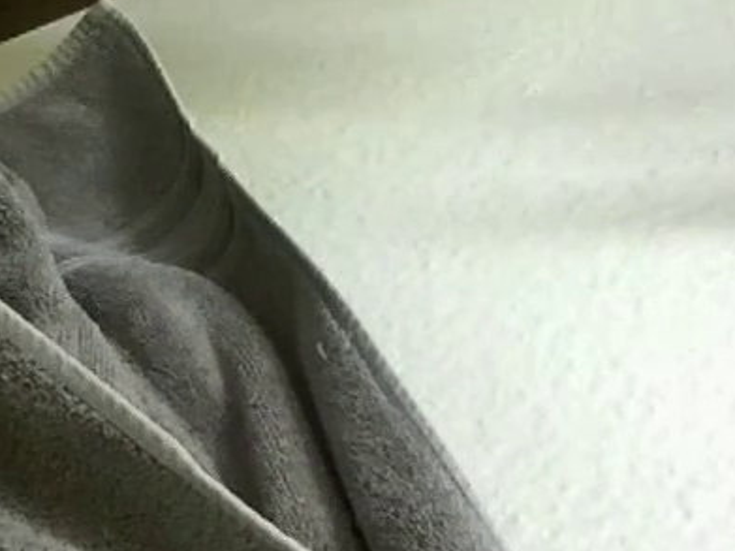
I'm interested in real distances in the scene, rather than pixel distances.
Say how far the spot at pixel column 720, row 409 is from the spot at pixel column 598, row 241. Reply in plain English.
Straight-line distance, the spot at pixel column 720, row 409 to the spot at pixel column 598, row 241: 143 mm.
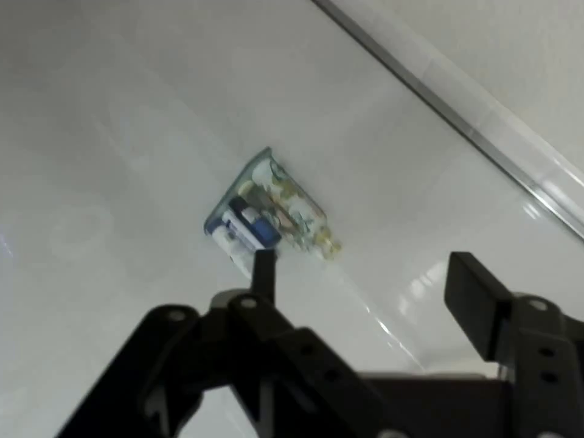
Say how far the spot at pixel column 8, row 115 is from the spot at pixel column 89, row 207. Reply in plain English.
Straight-line distance, the spot at pixel column 8, row 115 to the spot at pixel column 89, row 207: 394 mm.
